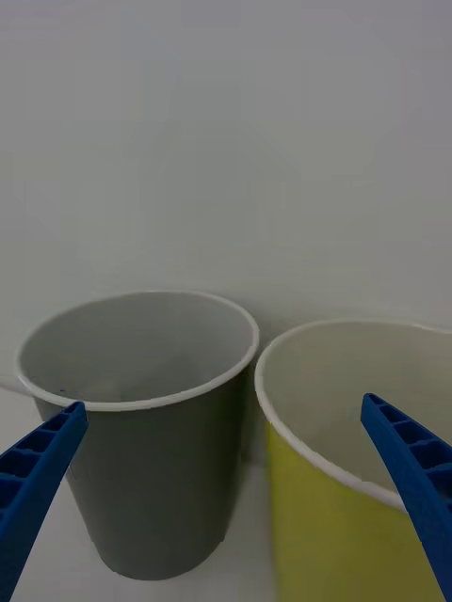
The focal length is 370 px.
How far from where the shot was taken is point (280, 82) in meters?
0.312

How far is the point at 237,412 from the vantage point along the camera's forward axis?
0.321 meters

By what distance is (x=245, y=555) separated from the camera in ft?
1.214

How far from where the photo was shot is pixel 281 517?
0.877ft

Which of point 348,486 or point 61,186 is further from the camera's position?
point 61,186

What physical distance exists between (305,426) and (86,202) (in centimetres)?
34.1

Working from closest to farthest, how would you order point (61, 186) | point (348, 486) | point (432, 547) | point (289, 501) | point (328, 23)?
point (432, 547) → point (348, 486) → point (289, 501) → point (328, 23) → point (61, 186)

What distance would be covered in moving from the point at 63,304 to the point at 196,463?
1.021 ft

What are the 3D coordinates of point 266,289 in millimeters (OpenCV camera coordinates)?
(47, -15, 388)

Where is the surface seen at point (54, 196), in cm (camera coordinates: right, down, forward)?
(-20.1, -12.9, 44.0)

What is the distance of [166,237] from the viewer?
1.338ft

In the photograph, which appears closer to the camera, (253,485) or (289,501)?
(289,501)

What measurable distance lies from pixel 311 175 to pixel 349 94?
0.068 meters

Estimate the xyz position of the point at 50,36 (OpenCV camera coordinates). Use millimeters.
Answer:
(-174, -272, 370)

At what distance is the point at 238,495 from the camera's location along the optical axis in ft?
1.431

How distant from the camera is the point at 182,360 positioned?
42.9 cm

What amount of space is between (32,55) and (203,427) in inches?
16.28

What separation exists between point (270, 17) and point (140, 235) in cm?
23.7

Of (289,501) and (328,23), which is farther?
(328,23)

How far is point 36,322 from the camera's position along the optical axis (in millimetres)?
537

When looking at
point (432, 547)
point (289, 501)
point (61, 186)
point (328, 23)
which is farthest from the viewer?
point (61, 186)

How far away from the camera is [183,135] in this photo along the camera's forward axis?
36.0cm

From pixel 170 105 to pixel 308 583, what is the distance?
41.7 cm
